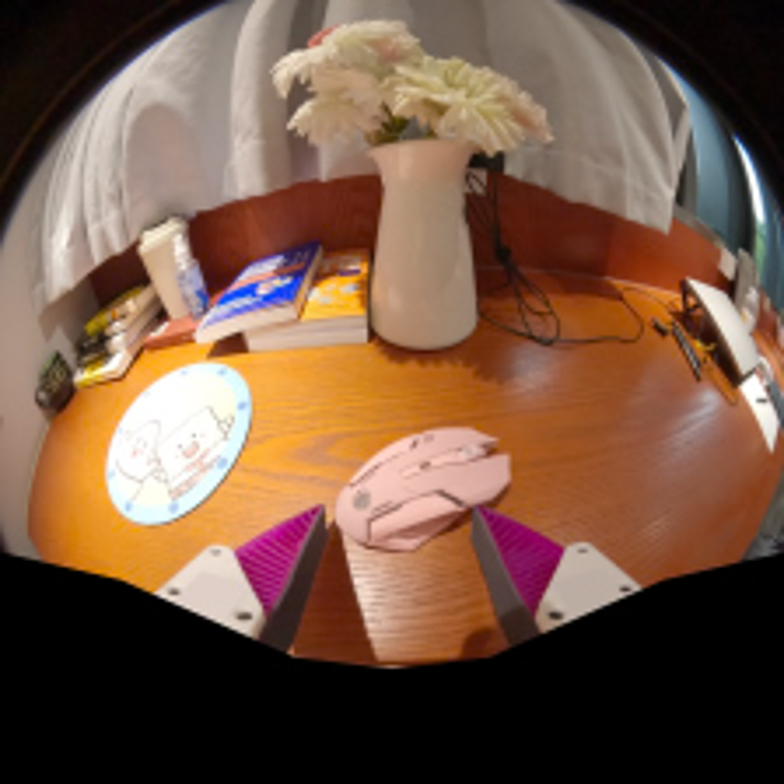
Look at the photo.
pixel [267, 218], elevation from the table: 12.2 cm
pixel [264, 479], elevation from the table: 0.0 cm
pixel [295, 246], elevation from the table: 6.3 cm
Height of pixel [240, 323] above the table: 4.7 cm
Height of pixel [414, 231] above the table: 12.8 cm
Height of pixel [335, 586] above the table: 0.0 cm
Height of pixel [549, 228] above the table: 8.9 cm
